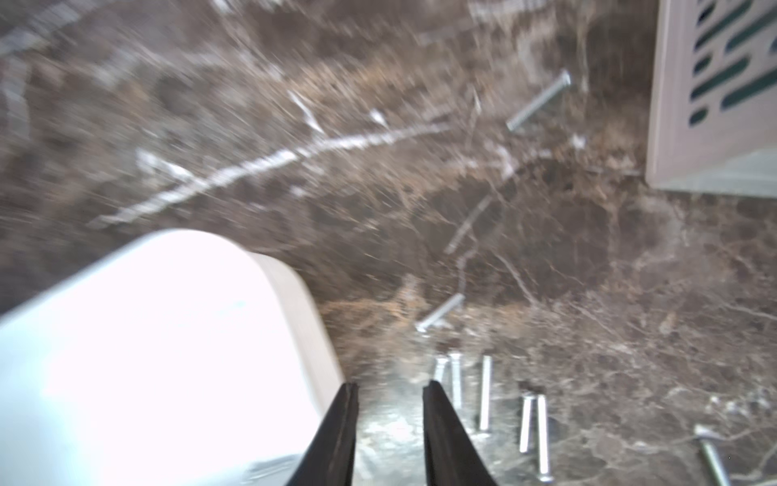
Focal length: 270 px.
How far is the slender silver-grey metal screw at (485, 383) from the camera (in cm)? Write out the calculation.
Actual span ≈ 4.3 cm
Opposite edges: (483, 431), (487, 355)
Apparent span = √((487 - 483)² + (431 - 355)²) = 76 px
Depth = focal length × actual span / apparent span = 270 × 4.3 / 76 = 15.3 cm
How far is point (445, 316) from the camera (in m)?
0.17
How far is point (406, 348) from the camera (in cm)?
17.3
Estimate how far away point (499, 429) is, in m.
0.16
